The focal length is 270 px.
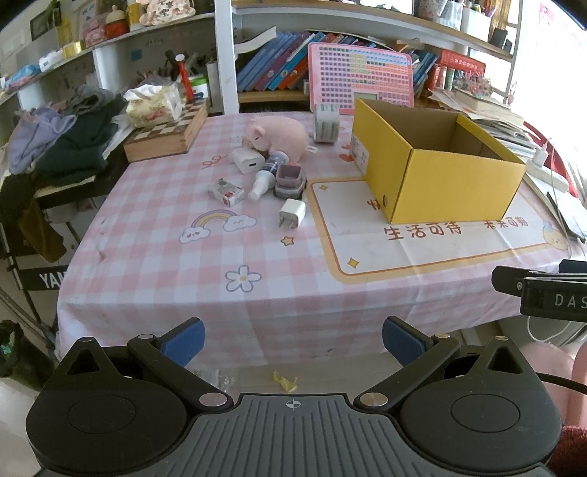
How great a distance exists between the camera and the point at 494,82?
2.370 feet

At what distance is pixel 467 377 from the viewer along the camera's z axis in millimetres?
61

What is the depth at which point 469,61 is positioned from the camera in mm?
647

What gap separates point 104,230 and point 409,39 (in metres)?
1.077

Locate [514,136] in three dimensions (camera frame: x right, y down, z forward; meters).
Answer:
(0.647, -0.343, 0.557)

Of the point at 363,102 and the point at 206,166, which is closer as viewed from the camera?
the point at 363,102

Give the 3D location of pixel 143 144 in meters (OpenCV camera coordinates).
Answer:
(-0.319, -0.228, 0.482)

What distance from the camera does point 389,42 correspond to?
2.280ft

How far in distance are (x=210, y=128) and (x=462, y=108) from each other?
0.687 metres

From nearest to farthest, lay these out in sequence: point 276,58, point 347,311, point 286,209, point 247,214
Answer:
point 347,311 → point 286,209 → point 247,214 → point 276,58

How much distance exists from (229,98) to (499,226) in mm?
704

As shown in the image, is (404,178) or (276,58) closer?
(404,178)

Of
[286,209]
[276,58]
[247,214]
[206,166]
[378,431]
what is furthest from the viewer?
[276,58]

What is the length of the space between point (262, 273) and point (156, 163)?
0.375 m

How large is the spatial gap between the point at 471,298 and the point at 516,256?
113 millimetres

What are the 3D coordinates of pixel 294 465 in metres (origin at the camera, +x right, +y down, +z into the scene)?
(0.000, 0.040, 0.040)

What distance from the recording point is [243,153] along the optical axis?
0.449 m

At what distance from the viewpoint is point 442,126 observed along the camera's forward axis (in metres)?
0.462

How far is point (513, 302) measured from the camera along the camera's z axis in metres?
0.356

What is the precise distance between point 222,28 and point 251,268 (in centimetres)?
61.6

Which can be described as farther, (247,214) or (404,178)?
(247,214)

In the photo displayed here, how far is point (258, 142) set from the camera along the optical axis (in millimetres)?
436

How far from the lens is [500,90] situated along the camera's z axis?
68.5 centimetres
